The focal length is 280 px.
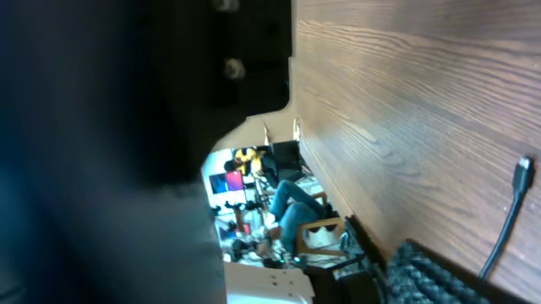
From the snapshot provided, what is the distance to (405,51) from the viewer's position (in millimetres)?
338

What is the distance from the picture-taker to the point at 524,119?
0.707 feet

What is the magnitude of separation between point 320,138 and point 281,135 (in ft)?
0.779

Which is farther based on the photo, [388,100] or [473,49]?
[388,100]

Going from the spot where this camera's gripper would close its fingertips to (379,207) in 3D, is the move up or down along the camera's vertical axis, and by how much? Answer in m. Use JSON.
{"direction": "down", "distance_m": 0.061}

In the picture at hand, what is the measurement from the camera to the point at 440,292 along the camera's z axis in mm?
70

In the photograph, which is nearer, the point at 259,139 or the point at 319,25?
the point at 319,25

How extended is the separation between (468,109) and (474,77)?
0.030 metres

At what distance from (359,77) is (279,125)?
46.5 cm

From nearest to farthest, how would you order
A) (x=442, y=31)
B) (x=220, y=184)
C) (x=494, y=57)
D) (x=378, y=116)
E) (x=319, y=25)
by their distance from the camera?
(x=494, y=57)
(x=442, y=31)
(x=378, y=116)
(x=319, y=25)
(x=220, y=184)

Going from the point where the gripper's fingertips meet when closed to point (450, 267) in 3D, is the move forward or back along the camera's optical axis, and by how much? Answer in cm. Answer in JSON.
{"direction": "back", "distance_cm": 2.5}

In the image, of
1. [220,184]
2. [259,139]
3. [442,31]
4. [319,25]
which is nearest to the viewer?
[442,31]

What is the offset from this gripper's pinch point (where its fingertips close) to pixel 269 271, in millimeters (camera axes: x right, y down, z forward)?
(2, 148, 319)

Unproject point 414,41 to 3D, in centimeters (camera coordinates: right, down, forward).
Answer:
(17.1, -12.7, 31.9)

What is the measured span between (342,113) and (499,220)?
0.336m

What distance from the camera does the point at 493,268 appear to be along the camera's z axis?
26.5 cm

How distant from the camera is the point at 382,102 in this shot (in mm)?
405

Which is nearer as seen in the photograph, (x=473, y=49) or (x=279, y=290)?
(x=473, y=49)

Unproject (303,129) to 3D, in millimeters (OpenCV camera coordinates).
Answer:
(108, -65, 853)

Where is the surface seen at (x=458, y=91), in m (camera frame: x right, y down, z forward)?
(0.190, -0.059, 0.271)

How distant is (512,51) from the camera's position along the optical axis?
0.708ft

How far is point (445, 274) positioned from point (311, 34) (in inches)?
25.84

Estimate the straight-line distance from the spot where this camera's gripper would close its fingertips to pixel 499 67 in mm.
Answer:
257

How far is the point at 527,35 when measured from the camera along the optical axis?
0.205 metres

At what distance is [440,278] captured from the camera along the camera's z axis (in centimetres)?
7.0

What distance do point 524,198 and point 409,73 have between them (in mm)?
179

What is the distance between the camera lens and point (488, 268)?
26.6 centimetres
